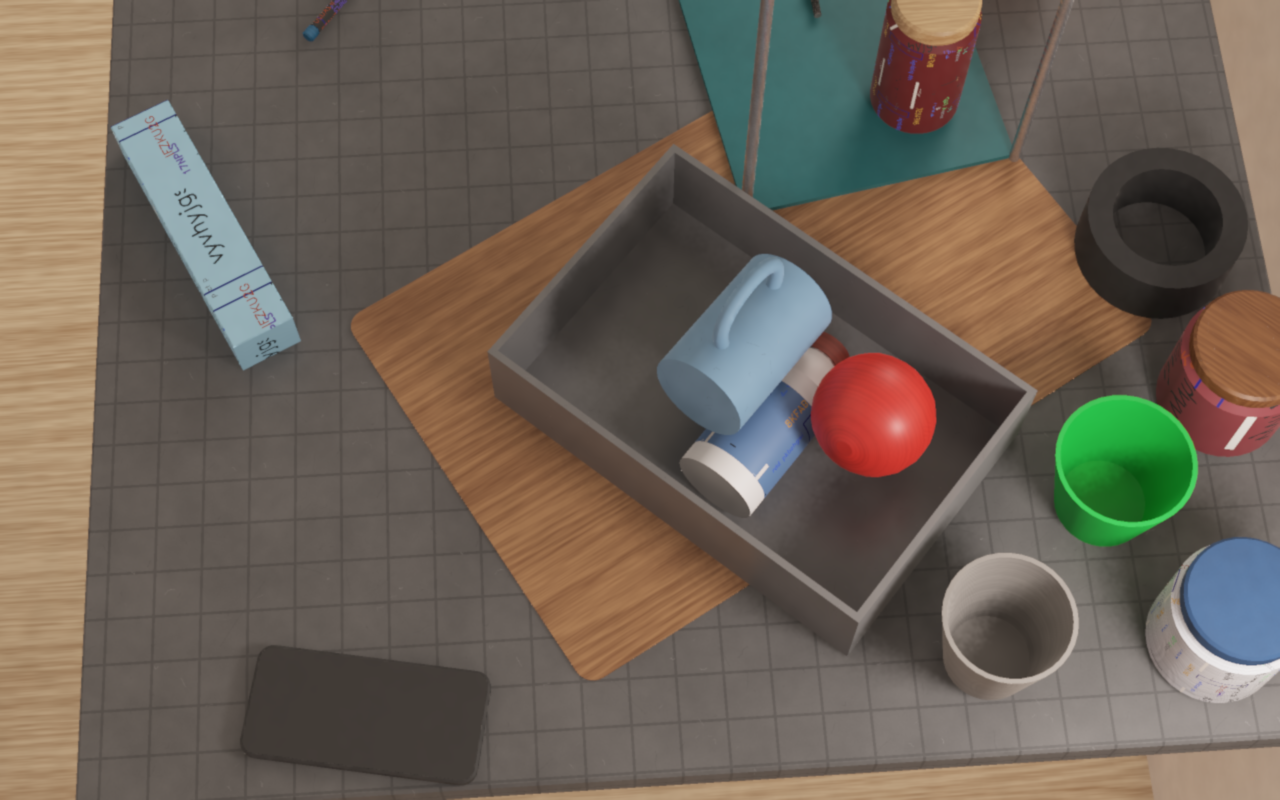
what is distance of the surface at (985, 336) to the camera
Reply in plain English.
Approximately 141 centimetres.

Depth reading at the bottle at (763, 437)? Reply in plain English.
131 centimetres.

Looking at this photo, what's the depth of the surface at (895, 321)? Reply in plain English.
It's about 136 centimetres away.

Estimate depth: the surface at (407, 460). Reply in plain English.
The surface at (407, 460) sits about 137 centimetres away.

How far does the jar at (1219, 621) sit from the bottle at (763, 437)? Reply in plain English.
Estimated: 31 centimetres.

